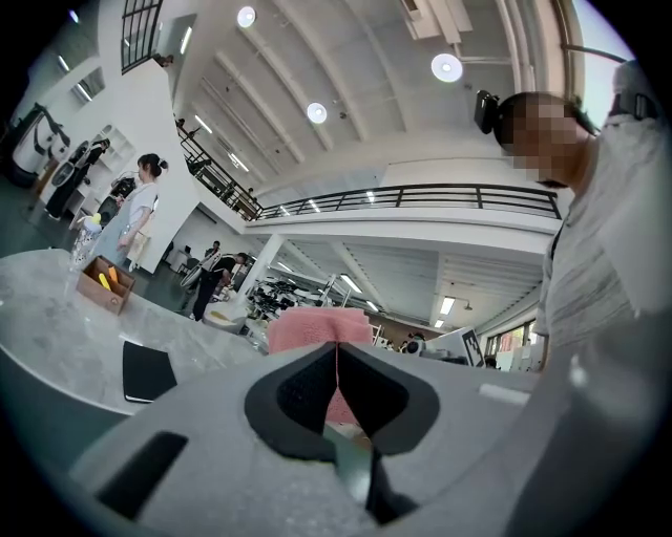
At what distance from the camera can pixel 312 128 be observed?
4119 millimetres

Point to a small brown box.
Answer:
[104, 286]

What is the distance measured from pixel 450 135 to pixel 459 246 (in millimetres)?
3696

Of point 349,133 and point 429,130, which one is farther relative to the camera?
point 349,133

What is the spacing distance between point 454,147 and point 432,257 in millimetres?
2905

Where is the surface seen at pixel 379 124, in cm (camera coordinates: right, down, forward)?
(121.0, -395.0, 355.0)

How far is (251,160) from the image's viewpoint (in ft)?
18.463

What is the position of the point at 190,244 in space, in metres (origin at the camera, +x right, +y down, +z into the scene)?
(-4.713, -0.601, 4.034)

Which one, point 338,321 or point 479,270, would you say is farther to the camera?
point 479,270

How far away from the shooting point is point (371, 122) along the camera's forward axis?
3576mm

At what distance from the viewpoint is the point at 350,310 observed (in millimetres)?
142

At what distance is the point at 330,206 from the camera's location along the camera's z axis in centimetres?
332.1

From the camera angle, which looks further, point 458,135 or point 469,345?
point 458,135

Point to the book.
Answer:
[147, 370]

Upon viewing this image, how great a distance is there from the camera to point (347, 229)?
2477 mm

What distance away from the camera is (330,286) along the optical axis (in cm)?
227.1

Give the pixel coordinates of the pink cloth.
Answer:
(314, 328)

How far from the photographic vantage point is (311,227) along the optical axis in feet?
9.913

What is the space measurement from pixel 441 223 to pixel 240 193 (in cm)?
602.5

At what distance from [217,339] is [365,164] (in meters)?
4.426
